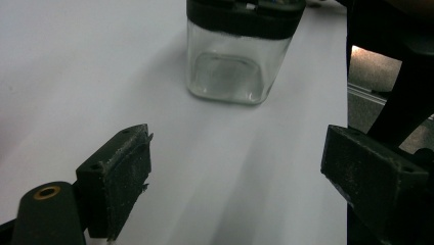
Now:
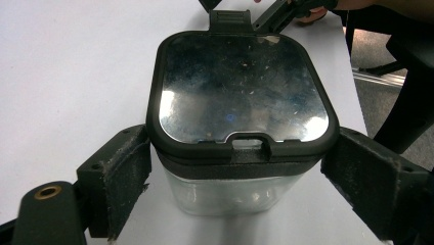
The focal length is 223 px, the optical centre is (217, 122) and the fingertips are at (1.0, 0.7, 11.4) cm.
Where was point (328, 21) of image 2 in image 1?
[334, 9]
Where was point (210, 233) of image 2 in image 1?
[210, 117]
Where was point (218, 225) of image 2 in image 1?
[218, 111]
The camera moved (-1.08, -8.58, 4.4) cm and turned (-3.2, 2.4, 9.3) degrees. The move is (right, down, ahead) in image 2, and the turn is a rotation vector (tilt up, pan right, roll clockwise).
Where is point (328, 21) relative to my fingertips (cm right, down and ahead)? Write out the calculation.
Match in image 1: (334, 9)
Lens distortion: small
Without the rotation = (334, 9) rotated by (3.2, -2.4, -9.3) degrees = (305, -22)
Disparity in y = -22 − 21 = -43 px
Pixels from centre = -22 − 122 = -144 px
Depth = (focal length × move down − pixels from centre × move ahead) ÷ disparity = (223 × (-8.58) − (-144) × 4.4) ÷ (-43) = (-1913.34 − (-633.6)) ÷ (-43) = -1279.74 ÷ (-43) = 29.8 cm
Right of the camera ≈ 15.0 cm
Down from the camera ≈ -13.7 cm
Offset = (right, down, depth) − fingertips = (15.0, -13.7, 29.8) − (1.0, 0.7, 11.4) = (14.0, -14.4, 18.4) cm
Would closing now pinch that exact spot? no
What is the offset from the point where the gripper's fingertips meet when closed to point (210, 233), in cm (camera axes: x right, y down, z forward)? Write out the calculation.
Match in image 1: (210, 117)
Lens distortion: small
Without the rotation = (210, 117) rotated by (3.2, -2.4, -9.3) degrees = (199, 107)
Disparity in y = 107 − 233 = -126 px
Pixels from centre = 107 − 122 = -15 px
Depth = (focal length × move down − pixels from centre × move ahead) ÷ disparity = (223 × (-8.58) − (-15) × 4.4) ÷ (-126) = (-1913.34 − (-66)) ÷ (-126) = -1847.34 ÷ (-126) = 14.7 cm
Right of the camera = (x − centre x) × depth ÷ focal length = (210 − 217) × 14.7 ÷ 223 = -0.5 cm
Down from the camera = (y − centre y) × depth ÷ focal length = (233 − 122) × 14.7 ÷ 223 = 7.3 cm
Offset = (right, down, depth) − fingertips = (-0.5, 7.3, 14.7) − (1.0, 0.7, 11.4) = (-1.5, 6.6, 3.3) cm
Would closing now pinch that exact spot? no
